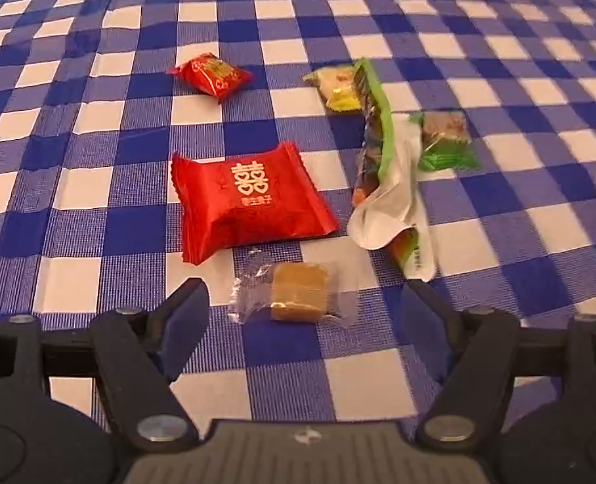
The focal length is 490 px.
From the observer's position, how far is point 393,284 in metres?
0.198

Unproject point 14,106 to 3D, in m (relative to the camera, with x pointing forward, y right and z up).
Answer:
(0.256, -0.175, 0.077)

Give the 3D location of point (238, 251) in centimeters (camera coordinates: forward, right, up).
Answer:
(20.4, -2.5, -0.4)

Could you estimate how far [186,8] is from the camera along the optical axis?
0.329 meters

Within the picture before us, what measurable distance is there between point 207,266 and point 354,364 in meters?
0.071

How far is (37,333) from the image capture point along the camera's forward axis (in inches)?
3.35

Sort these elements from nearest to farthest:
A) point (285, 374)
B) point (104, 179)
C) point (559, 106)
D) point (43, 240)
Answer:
point (285, 374), point (43, 240), point (104, 179), point (559, 106)

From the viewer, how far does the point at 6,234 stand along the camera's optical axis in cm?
20.0

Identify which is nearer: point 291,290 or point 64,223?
point 291,290

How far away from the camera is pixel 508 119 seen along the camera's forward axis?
266 millimetres

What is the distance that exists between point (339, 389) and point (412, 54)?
23.0 cm

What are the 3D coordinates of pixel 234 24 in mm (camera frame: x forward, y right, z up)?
(316, -45, 150)

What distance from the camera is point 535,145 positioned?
0.830 feet

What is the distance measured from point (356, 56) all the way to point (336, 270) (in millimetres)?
165

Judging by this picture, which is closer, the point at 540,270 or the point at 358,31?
the point at 540,270

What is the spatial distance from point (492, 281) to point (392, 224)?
0.180 feet

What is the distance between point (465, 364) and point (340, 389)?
9.6cm

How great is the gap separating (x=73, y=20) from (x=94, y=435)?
0.353m

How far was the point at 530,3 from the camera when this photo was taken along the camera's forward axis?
1.218ft

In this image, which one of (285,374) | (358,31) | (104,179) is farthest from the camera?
(358,31)

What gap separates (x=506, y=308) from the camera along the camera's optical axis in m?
0.190

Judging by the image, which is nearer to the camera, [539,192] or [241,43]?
[539,192]

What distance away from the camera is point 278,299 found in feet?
0.587
